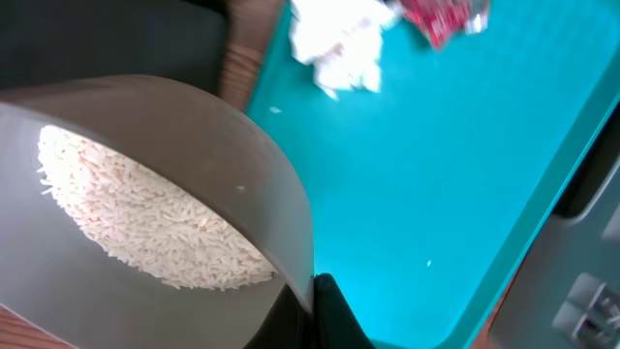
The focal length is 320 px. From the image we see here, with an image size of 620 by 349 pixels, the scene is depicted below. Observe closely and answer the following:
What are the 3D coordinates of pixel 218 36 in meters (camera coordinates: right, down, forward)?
(-0.075, -0.112, 0.253)

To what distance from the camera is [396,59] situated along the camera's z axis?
270 millimetres

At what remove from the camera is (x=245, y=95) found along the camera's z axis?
0.27 meters

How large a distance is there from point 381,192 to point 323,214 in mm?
59

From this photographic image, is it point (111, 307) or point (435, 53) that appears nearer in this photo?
point (111, 307)

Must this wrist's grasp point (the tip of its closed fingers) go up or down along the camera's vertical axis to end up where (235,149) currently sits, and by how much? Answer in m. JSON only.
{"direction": "up", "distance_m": 0.041}

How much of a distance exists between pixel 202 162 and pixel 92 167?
0.07 metres

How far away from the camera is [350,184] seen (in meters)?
0.30

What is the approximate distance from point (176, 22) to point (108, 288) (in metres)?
0.21

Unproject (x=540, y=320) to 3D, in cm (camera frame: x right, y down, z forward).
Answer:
(22.5, 14.2, 30.5)

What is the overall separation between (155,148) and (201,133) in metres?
0.02

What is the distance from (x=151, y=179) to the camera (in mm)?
113

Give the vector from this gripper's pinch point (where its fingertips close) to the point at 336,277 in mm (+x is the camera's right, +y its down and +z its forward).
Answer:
(27, 71, 225)

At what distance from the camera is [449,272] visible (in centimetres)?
32.9

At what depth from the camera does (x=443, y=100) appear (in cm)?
28.2

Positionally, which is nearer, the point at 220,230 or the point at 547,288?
the point at 220,230

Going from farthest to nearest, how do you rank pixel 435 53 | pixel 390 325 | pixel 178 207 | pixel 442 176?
1. pixel 390 325
2. pixel 442 176
3. pixel 435 53
4. pixel 178 207

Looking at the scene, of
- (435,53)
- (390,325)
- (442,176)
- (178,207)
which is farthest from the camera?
(390,325)

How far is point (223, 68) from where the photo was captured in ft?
0.86

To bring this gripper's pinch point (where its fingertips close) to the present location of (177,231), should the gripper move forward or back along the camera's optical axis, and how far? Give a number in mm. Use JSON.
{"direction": "forward", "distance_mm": 28}

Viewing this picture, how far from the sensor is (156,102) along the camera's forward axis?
83 millimetres

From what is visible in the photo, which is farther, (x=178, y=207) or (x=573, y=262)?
(x=573, y=262)

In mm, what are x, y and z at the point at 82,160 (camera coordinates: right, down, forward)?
(-81, -5, 111)

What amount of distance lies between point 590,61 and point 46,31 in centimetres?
46.2

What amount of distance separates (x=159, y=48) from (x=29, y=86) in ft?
0.36

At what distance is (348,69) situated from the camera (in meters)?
0.25

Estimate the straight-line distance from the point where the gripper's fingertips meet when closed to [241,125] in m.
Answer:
0.05
